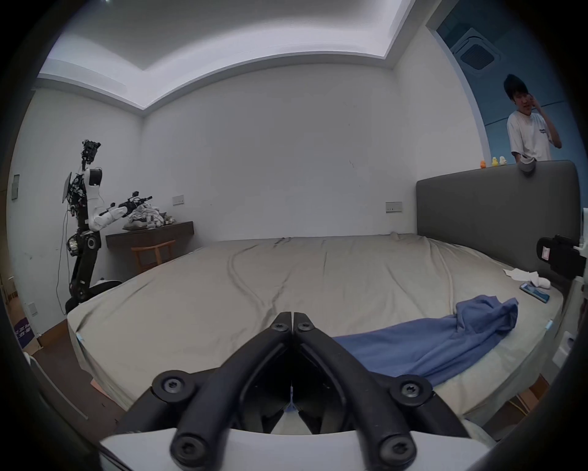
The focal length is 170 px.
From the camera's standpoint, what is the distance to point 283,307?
0.484 m

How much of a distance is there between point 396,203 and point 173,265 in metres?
1.838

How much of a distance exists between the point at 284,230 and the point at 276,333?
1484mm

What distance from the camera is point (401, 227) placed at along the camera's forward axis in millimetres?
1456

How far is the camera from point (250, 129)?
1420 mm

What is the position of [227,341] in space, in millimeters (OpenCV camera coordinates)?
(-154, 241, 335)

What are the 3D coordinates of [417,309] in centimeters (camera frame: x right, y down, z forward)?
(34.3, 20.4, 38.2)

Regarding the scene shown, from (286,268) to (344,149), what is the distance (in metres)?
1.193

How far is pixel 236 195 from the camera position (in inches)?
60.69

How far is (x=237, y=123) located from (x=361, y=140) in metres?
1.189

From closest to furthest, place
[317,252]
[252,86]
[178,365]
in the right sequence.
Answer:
[178,365], [317,252], [252,86]

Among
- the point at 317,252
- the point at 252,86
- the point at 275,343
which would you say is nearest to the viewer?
the point at 275,343

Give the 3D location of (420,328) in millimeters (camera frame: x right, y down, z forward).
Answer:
(294, 213, 298)

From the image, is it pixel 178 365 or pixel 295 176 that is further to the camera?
pixel 295 176

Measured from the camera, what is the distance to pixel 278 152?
144.2 centimetres

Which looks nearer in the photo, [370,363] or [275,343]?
[275,343]

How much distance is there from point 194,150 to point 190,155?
6.6cm

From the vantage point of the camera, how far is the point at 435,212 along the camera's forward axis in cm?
108.4

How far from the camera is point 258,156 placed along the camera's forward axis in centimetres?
146.3

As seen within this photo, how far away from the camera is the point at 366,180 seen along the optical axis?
4.648 feet

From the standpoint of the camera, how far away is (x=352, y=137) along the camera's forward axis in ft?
4.455

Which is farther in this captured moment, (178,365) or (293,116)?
(293,116)

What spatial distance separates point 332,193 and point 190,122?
1728 mm
